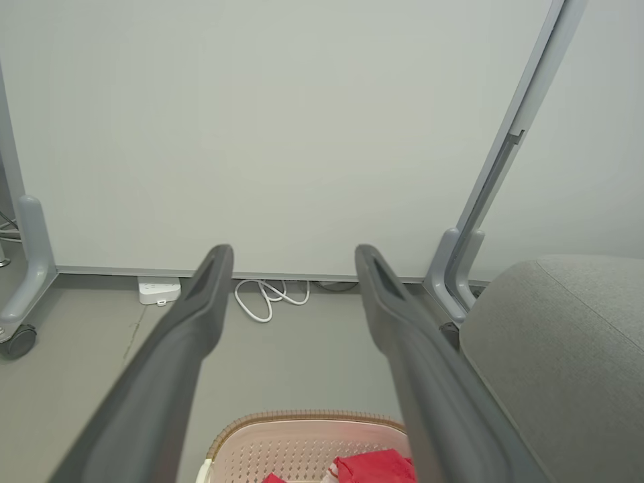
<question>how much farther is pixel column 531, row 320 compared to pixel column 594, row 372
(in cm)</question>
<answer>9.5cm</answer>
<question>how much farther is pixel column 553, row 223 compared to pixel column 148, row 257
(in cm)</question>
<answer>20.4cm</answer>
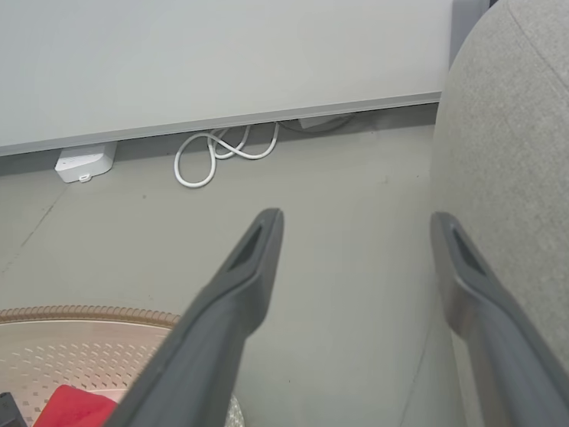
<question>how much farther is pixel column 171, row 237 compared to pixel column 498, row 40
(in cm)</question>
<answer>42.1cm</answer>
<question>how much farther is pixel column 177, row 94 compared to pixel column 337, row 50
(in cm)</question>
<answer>9.1cm</answer>
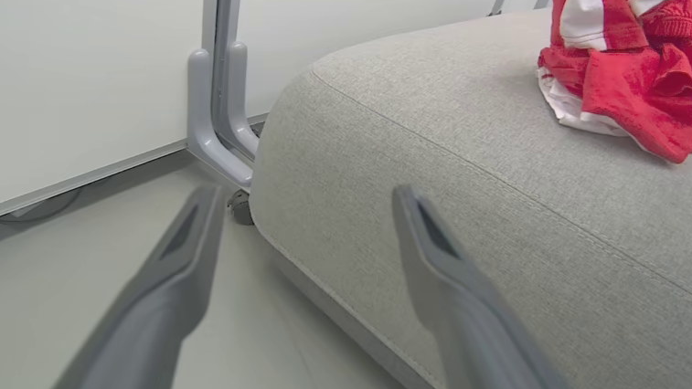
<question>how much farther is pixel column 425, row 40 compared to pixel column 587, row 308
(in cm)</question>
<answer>23.0cm</answer>
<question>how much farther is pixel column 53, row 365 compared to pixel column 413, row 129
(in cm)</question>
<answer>9.2cm</answer>
